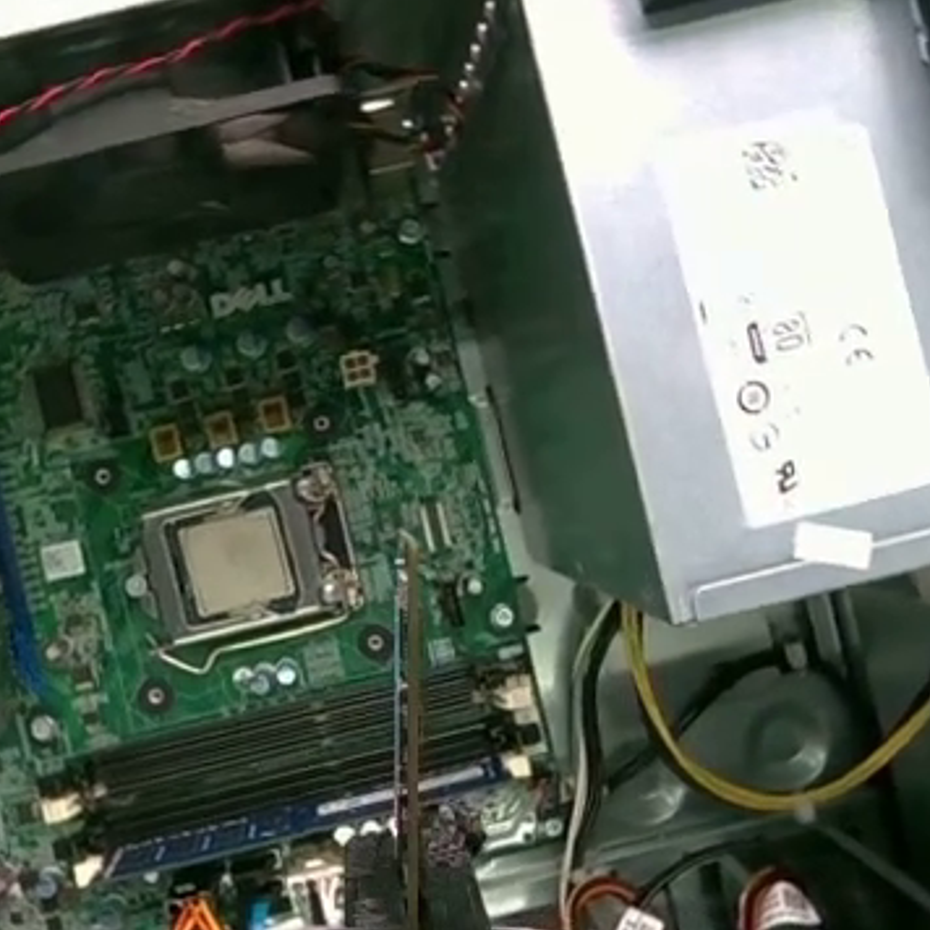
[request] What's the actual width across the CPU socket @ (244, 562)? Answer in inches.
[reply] ~1.8 in.
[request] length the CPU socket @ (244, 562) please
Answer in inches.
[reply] ~2.6 in.
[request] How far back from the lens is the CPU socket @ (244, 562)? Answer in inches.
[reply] ~13.4 in.
